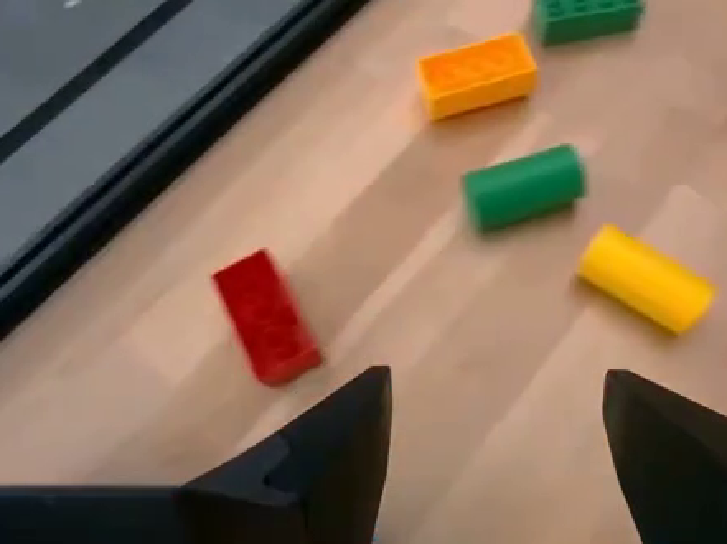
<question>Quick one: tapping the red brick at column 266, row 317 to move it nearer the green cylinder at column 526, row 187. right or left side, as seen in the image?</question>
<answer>Left.</answer>
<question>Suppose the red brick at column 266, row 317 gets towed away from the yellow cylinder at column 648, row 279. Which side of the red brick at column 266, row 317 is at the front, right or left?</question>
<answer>Left.</answer>
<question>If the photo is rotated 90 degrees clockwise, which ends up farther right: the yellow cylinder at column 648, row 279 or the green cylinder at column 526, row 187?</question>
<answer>The green cylinder.</answer>
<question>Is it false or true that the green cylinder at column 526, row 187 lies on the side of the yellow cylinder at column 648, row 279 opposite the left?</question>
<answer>False.</answer>
